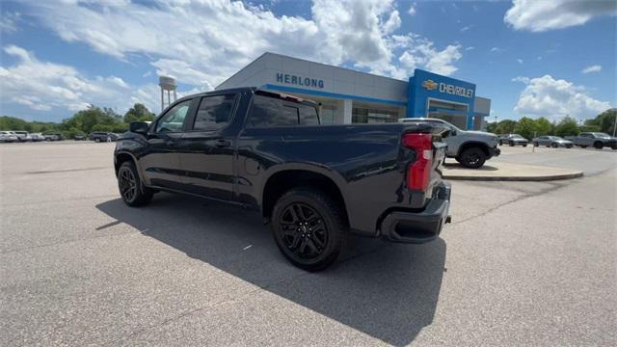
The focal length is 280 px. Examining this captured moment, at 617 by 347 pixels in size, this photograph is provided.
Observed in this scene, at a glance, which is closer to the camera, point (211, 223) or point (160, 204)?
point (211, 223)

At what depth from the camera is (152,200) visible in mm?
5625

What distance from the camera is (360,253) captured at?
3.34m

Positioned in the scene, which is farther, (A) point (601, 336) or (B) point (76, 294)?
(B) point (76, 294)

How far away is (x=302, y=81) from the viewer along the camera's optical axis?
69.7ft

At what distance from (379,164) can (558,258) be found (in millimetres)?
2702

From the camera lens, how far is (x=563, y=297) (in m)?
2.50

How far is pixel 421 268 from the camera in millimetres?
3004

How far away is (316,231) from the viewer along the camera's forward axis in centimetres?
283

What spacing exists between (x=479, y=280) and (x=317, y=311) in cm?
170

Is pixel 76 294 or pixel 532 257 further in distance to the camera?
pixel 532 257

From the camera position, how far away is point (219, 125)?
3.59 meters

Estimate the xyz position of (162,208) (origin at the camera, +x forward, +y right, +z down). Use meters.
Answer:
(5.05, -2.63, 0.63)

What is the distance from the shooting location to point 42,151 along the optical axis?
20.6 meters

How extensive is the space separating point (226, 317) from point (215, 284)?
20.2 inches

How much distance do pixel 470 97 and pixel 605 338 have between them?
3733cm

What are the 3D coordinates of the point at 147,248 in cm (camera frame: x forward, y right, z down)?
(336, -192, 89)

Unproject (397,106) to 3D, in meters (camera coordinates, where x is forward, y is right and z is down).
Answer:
(29.86, 9.47, -7.12)

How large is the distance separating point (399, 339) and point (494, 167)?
10.7m

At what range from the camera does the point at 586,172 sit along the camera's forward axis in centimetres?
1122

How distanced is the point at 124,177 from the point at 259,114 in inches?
131

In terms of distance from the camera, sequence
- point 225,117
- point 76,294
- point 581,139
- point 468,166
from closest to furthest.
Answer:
point 76,294 → point 225,117 → point 468,166 → point 581,139

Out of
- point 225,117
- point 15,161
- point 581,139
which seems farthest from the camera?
point 581,139
